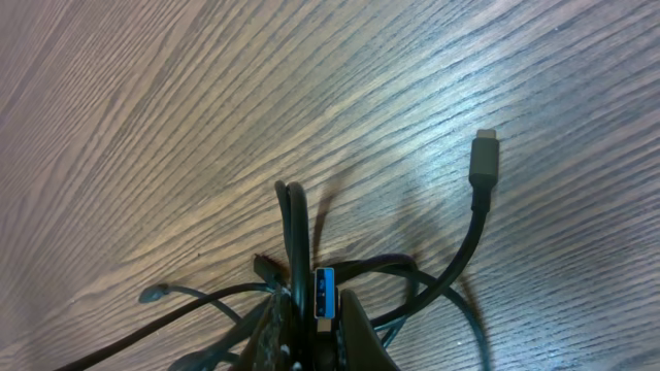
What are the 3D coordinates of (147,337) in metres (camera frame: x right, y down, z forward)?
(-0.148, 0.127, 0.274)

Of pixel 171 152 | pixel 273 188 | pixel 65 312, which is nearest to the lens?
pixel 273 188

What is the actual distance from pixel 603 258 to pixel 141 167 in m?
0.29

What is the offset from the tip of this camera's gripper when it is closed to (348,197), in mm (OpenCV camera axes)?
(12, -27, 94)

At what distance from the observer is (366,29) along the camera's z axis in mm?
177

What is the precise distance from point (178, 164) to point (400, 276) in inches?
6.80

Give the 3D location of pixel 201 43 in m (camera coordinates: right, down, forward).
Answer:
(-0.085, -0.095, 0.225)

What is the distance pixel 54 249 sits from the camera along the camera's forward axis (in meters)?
0.33

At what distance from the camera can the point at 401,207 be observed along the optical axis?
0.18 metres

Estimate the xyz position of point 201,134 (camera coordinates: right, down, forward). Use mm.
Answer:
(-87, -34, 231)

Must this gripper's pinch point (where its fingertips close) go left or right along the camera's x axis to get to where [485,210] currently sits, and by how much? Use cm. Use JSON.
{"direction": "right", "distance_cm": 7.6}

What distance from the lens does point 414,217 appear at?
17.4 cm

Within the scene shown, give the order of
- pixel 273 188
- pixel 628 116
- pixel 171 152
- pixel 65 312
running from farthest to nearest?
1. pixel 65 312
2. pixel 171 152
3. pixel 273 188
4. pixel 628 116

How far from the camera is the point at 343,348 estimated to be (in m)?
0.06

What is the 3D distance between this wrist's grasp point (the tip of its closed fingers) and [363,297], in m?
0.10

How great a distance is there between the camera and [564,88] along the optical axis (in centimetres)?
14.2

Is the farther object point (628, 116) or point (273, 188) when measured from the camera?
point (273, 188)

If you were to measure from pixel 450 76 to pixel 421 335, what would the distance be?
0.13 meters

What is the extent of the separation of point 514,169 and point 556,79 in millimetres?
42

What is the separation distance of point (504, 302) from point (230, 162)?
0.18m

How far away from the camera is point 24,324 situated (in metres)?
0.36

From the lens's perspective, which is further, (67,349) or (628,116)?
(67,349)

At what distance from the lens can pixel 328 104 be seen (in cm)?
18.9

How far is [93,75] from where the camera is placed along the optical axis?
0.912ft

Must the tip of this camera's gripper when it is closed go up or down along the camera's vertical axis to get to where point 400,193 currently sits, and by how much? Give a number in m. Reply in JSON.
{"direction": "up", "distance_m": 0.030}

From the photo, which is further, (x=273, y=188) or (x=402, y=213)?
(x=273, y=188)

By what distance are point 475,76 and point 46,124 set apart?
370mm
